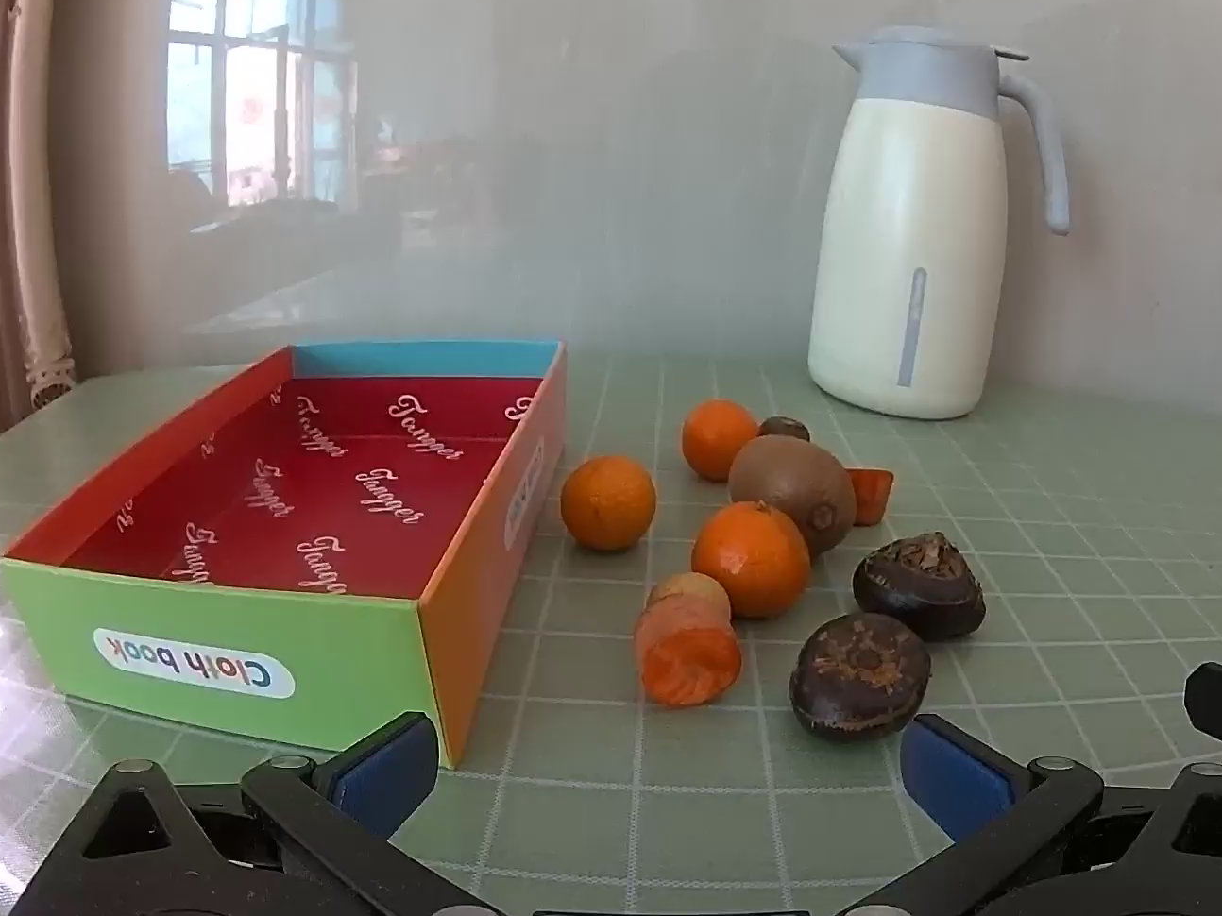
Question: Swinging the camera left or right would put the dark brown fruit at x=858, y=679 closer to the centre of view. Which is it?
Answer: right

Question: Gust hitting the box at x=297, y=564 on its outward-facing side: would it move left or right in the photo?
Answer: right

